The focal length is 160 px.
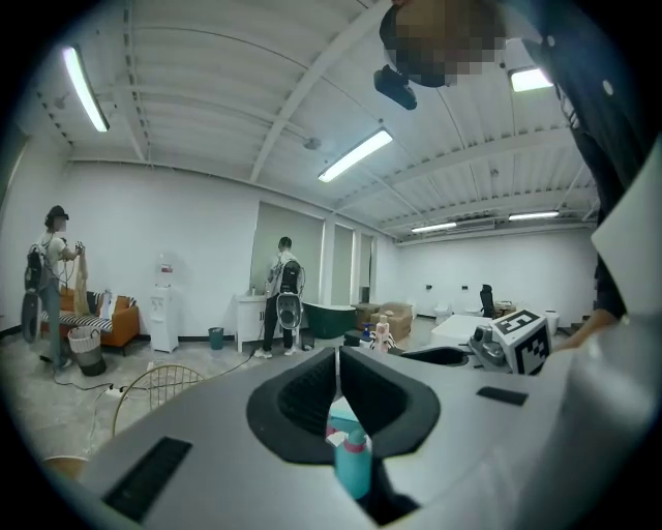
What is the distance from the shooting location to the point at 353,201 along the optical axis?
2976 millimetres

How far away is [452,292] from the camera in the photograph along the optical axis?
377.4 cm

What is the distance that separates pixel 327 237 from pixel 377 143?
2321 millimetres

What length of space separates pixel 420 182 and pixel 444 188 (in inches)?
20.69

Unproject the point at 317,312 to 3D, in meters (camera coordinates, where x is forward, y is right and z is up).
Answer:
(2.668, -0.288, -0.817)

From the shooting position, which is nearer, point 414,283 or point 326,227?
point 326,227

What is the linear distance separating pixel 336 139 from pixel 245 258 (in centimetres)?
224.3

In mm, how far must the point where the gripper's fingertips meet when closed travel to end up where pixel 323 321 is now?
2708

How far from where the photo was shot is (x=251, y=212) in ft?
8.144

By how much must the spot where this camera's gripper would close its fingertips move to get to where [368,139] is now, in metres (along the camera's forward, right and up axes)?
(1.191, 0.349, 1.333)

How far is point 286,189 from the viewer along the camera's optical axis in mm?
2655

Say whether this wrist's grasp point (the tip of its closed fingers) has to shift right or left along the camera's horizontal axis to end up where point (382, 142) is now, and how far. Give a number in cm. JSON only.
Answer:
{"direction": "right", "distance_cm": 48.8}

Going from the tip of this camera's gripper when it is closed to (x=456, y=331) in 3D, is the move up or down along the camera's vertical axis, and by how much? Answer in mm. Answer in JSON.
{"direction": "down", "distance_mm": 718}

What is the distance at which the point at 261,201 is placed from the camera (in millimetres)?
2600

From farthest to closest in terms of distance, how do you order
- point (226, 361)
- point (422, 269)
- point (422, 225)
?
point (422, 269), point (422, 225), point (226, 361)

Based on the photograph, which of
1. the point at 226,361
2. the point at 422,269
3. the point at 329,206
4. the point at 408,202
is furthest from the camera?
the point at 422,269

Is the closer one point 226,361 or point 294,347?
point 226,361

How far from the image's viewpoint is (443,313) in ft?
11.795

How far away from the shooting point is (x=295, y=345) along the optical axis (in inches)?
90.08

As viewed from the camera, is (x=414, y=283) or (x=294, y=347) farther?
(x=414, y=283)

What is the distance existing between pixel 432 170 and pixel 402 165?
449 mm

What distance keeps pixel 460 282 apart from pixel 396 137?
404.2 cm

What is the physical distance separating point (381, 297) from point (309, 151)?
158.82 inches

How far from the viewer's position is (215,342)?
1760mm

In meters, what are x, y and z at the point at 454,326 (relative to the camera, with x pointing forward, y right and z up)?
(1.678, 1.599, -0.805)

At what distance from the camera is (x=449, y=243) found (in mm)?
3879

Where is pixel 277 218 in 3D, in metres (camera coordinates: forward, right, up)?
(2.837, -1.070, 0.902)
